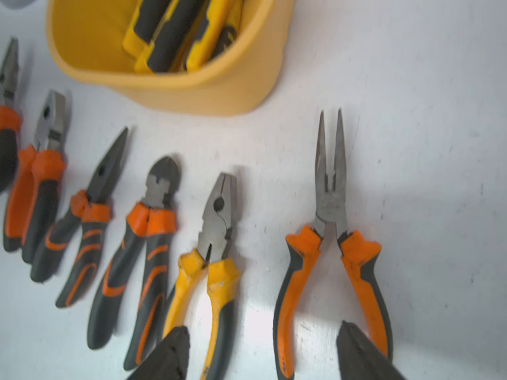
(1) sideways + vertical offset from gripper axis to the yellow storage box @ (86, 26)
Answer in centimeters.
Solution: 12.7 cm to the left, 12.6 cm up
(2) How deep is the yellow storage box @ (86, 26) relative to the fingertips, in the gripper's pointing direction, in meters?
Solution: 0.147 m
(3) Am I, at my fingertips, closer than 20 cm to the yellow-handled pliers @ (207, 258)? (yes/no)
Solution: yes
